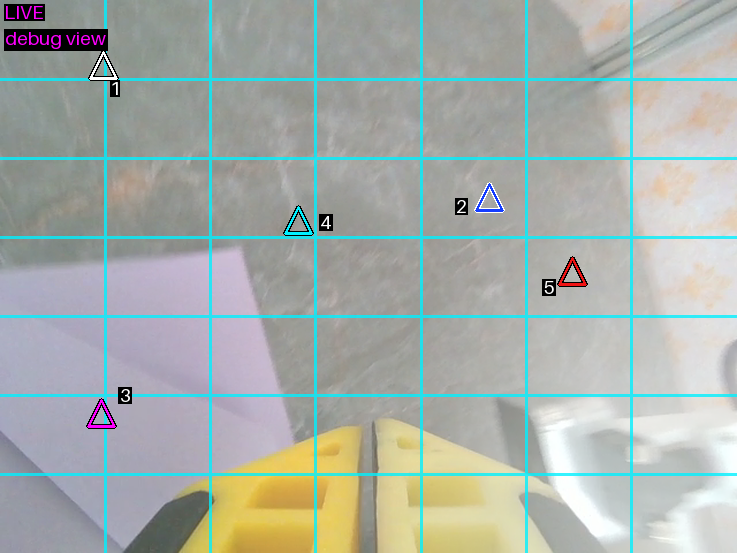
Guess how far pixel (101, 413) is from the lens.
About 12.1 centimeters
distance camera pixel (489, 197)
About 30.3 centimeters
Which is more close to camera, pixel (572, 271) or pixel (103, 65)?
Pixel (103, 65)
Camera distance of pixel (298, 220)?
About 18.5 centimeters
